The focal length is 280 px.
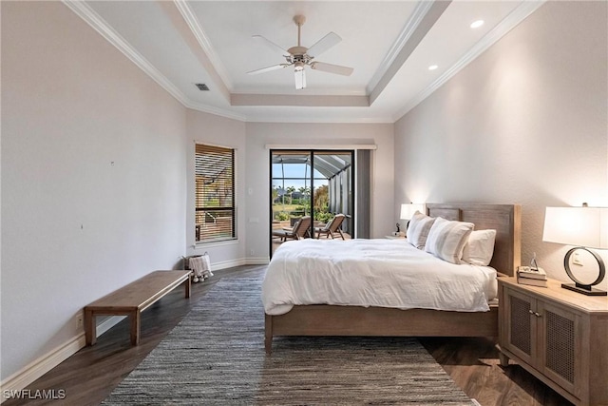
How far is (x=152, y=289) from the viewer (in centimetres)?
286

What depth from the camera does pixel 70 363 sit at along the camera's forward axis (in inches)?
85.3

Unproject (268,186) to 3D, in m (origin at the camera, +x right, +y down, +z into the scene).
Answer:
(-0.72, -0.32, 5.55)

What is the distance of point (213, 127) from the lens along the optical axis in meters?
5.04

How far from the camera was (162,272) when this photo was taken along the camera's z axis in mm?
3549

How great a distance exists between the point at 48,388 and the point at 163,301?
164 cm

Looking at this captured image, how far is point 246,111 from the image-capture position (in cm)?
511

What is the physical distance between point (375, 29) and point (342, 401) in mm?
3569

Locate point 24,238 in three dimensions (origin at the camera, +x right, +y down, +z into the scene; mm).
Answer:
(-1928, 242, 1900)

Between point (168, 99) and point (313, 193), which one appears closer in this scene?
point (168, 99)

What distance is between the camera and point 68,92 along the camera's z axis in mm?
2273

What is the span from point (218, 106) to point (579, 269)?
16.5 ft

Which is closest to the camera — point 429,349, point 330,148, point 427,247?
point 429,349

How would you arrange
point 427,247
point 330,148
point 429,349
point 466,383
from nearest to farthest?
point 466,383 → point 429,349 → point 427,247 → point 330,148

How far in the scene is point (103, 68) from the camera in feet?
8.75

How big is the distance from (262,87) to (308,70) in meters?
0.99

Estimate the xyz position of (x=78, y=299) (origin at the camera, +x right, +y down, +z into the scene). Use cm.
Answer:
(-193, 83, 236)

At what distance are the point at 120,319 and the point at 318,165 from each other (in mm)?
4276

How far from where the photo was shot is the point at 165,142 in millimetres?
3980

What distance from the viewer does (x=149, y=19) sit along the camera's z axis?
251cm

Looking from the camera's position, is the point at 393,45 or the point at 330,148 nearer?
the point at 393,45

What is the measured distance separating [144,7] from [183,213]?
3.01m

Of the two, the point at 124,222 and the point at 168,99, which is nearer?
the point at 124,222
